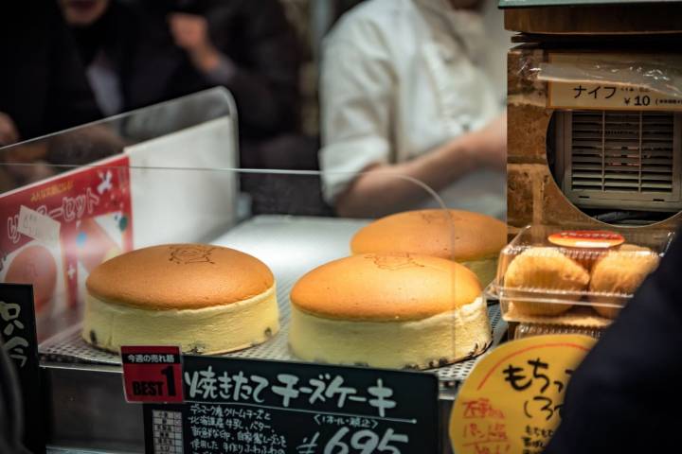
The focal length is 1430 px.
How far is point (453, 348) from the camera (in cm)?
137.9
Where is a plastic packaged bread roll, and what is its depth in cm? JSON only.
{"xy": [545, 278], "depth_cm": 127.9}
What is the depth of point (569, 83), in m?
1.309
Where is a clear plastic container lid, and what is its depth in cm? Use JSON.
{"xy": [574, 272], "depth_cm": 127.5}
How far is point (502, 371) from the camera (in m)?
1.260
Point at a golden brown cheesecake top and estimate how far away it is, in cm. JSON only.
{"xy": [385, 288], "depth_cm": 137.0}
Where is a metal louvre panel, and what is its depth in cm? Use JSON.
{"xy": [622, 151], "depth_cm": 135.4}
